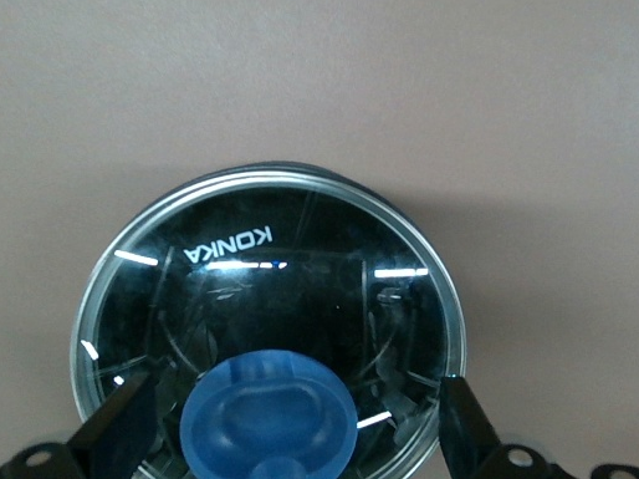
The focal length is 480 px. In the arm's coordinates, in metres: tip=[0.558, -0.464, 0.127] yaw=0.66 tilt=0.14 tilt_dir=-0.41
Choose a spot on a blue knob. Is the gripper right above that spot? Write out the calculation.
Blue knob: pixel (269, 422)
Where the gripper would land: (299, 385)
Error right in the picture ≈ -0.011 m
Error up in the picture ≈ -0.012 m
Picture right, in the arm's axes = (cos(yaw), sin(yaw)) = (cos(0.66), sin(0.66)) = (0.790, 0.613)
Picture up, in the arm's axes = (-sin(yaw), cos(yaw)) = (-0.613, 0.790)
Move = error right · picture right + error up · picture up = -0.011 · (0.790, 0.613) + (-0.012) · (-0.613, 0.790) = (-0.001, -0.016) m
Target = tip + move = (0.558, -0.464) + (-0.001, -0.016) = (0.557, -0.480) m
Distance to move = √((-0.001)² + (-0.016)²) = 0.016 m
Lined up (within 0.02 m)? 0.016 < 0.02, so yes
